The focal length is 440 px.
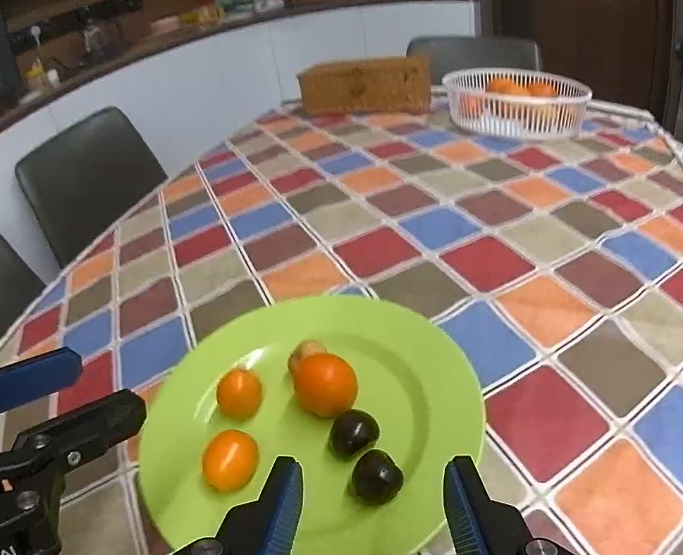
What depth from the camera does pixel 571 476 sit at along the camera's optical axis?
0.20 m

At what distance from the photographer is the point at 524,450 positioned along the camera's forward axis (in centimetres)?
22.5

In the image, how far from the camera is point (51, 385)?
6.31 inches

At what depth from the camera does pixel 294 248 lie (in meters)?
0.44

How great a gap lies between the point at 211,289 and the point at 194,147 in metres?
1.19

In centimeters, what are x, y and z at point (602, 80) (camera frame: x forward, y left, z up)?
(176.3, -127.2, 106.5)

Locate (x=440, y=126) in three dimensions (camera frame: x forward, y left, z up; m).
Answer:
(0.706, -0.163, 0.264)

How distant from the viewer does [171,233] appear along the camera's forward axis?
1.764 feet

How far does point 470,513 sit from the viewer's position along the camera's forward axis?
86 mm

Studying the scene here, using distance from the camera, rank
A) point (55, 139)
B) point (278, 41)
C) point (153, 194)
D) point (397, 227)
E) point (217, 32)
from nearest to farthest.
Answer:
1. point (397, 227)
2. point (153, 194)
3. point (55, 139)
4. point (217, 32)
5. point (278, 41)

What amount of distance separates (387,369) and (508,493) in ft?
0.38

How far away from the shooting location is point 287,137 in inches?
30.43

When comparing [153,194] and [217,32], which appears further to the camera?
[217,32]

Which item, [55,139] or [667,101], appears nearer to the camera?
[55,139]

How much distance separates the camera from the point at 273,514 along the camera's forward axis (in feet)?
0.29

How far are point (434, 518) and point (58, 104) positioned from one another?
1.23 m

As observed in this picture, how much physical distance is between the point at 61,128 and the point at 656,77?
7.999 ft

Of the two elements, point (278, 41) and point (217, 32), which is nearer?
point (217, 32)

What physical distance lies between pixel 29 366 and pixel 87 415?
0.187 ft

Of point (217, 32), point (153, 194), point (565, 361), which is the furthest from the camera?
point (217, 32)

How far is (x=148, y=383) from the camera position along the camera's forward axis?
12.73 inches

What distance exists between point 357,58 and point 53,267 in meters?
1.45

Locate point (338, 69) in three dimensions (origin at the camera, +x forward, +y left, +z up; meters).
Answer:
(0.796, 0.012, 0.416)
